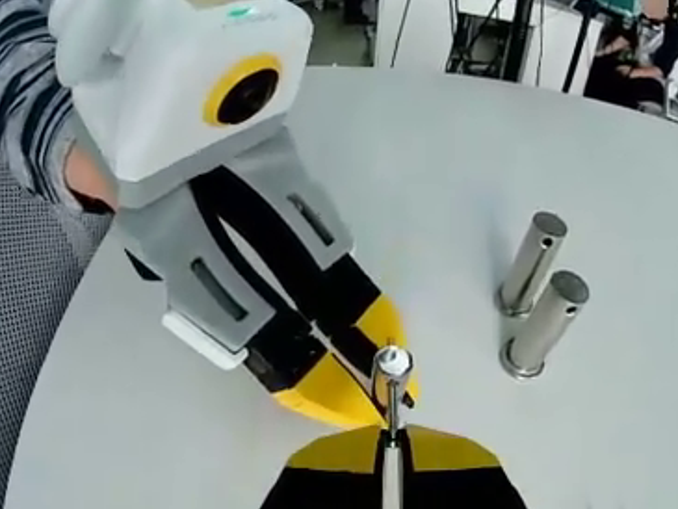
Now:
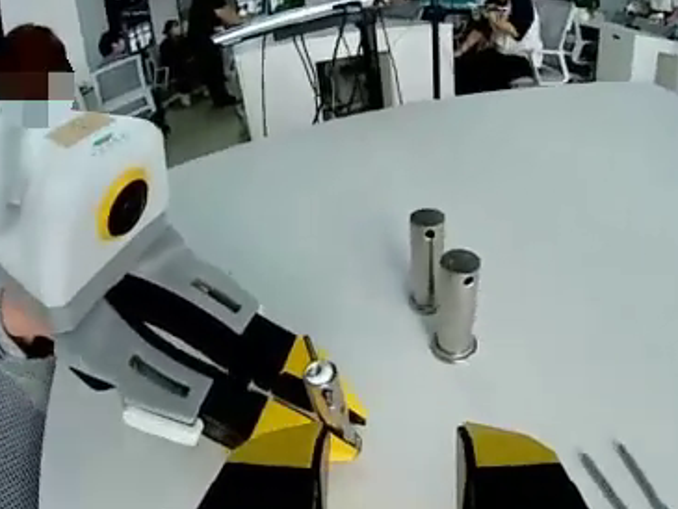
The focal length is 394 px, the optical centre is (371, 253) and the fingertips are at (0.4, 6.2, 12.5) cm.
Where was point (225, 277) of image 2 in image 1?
[327, 203]
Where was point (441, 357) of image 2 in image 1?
[506, 367]
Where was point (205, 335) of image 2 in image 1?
[284, 259]
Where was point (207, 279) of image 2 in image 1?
[306, 198]
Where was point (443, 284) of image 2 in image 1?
[543, 300]
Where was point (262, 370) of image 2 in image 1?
[332, 317]
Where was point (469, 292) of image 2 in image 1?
[564, 320]
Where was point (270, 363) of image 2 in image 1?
[343, 312]
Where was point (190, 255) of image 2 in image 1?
[298, 167]
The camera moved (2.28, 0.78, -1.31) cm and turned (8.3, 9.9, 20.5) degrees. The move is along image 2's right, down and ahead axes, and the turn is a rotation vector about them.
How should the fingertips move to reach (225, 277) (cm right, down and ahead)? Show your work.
Same point in image 1: (327, 203)
Lens distortion: too large to triangulate
Depth: about 17.9 cm
Right of the camera: about -7.0 cm
Down from the camera: about 1.2 cm
From the fingertips = (right, down, depth) - fingertips = (-7.0, 1.2, 17.9) - (0.4, 6.2, 12.5) = (-7.4, -5.0, 5.4) cm
If I closed now, would that point be between the fingertips? no
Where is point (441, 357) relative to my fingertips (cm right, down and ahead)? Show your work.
Same point in image 1: (506, 367)
Lens distortion: too large to triangulate
Depth: about 21.6 cm
Right of the camera: about 4.0 cm
Down from the camera: about 5.9 cm
From the fingertips = (right, down, depth) - fingertips = (4.0, 5.9, 21.6) - (0.4, 6.2, 12.5) = (3.6, -0.3, 9.1) cm
If I closed now, would that point be between the fingertips? no
